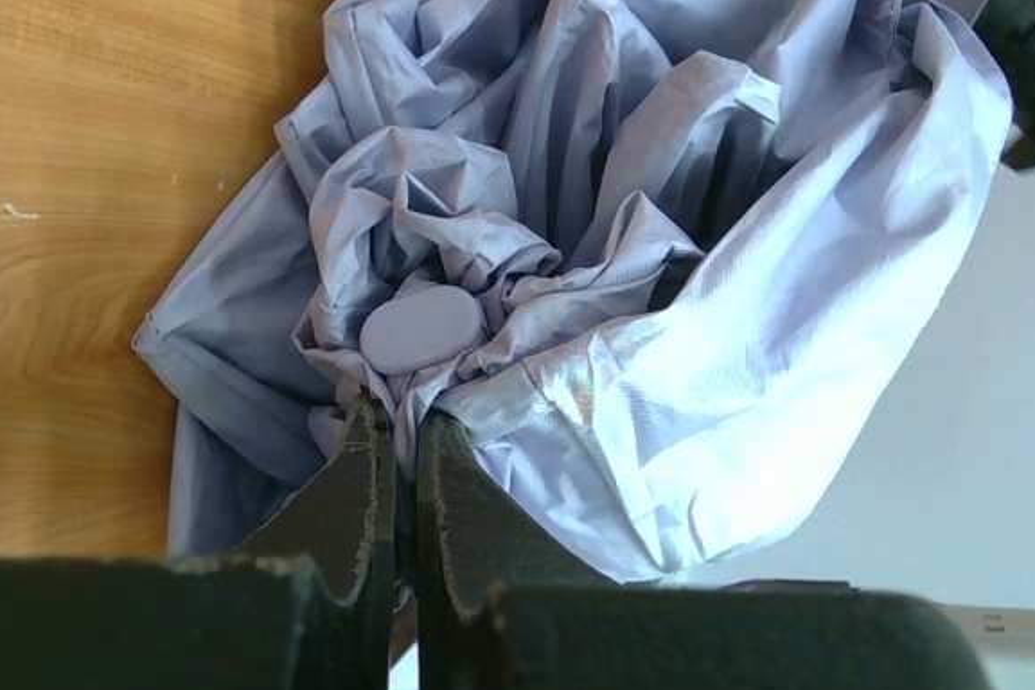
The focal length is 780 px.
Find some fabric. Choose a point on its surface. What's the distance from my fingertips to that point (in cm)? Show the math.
Where the fingertips would meet: pixel (407, 411), depth: about 14.9 cm
Fabric: pixel (656, 137), depth: about 16.7 cm
Forward = object depth - fingertip depth = 16.7 - 14.9 = 1.8 cm
Right of the fingertips: about 5.3 cm
Down from the fingertips: about -5.7 cm
Distance = sqrt(forward^2 + right^2 + down^2) = sqrt(1.8^2 + 5.3^2 + (-5.7)^2) = 8.0 cm
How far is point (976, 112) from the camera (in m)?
0.183
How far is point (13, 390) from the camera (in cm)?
13.9
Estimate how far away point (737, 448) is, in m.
0.150
